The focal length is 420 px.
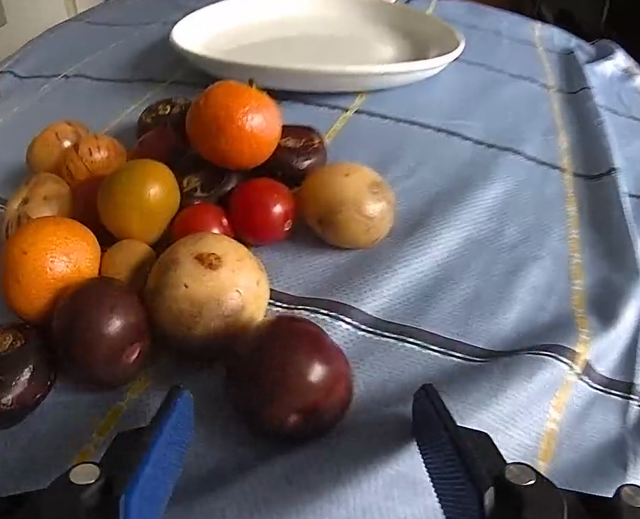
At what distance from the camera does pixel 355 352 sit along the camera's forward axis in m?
0.156

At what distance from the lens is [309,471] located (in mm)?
119

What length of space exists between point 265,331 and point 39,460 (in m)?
0.097

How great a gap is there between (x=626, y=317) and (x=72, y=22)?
0.738 m

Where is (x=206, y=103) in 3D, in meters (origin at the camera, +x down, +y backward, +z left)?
(-0.071, -0.175, 0.050)

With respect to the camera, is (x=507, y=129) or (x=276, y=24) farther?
(x=276, y=24)

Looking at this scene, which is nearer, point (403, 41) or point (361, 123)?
point (361, 123)

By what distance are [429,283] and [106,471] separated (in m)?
0.147

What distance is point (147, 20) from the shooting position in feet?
1.562

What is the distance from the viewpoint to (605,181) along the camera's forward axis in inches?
9.22

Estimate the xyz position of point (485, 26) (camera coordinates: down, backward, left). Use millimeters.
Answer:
(-329, -488, -232)

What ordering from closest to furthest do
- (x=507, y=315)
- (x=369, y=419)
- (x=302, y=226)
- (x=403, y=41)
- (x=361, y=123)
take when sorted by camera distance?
1. (x=369, y=419)
2. (x=507, y=315)
3. (x=302, y=226)
4. (x=361, y=123)
5. (x=403, y=41)

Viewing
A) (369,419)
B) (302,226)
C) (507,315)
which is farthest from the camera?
(302,226)

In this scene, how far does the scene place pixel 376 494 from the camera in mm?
113

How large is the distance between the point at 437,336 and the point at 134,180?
5.53 inches

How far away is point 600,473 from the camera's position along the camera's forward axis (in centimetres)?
11.6

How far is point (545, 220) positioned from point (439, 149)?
0.081 m

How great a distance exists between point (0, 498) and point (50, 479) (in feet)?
0.186

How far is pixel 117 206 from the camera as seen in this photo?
16.0cm

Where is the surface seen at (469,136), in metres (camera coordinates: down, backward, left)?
(-0.087, -0.270, -0.104)

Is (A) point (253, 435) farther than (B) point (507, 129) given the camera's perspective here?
No

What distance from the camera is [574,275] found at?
0.611ft

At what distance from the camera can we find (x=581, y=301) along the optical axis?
6.84 inches
